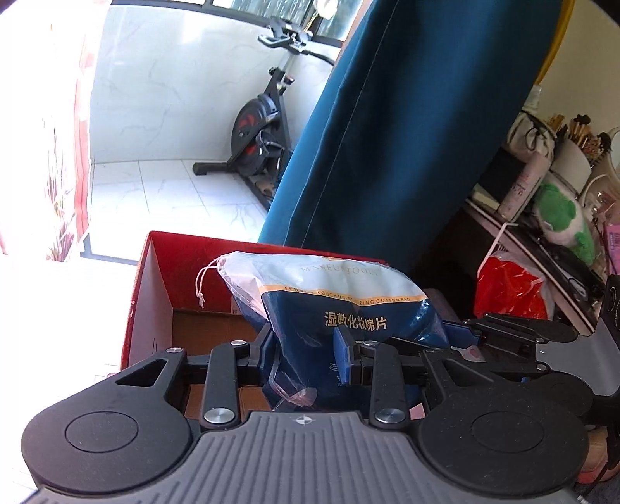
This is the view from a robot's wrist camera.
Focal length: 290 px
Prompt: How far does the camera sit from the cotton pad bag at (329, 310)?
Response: 14.2 centimeters.

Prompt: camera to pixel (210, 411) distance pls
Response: 6.0 centimeters.

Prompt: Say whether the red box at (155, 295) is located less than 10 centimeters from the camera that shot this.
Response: No.

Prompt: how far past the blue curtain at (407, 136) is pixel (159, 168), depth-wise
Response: 125.0 centimeters.

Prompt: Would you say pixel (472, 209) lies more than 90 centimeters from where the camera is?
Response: No.

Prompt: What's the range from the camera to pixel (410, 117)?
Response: 33.0 centimeters.

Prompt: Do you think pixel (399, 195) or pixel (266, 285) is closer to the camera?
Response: Pixel (266, 285).

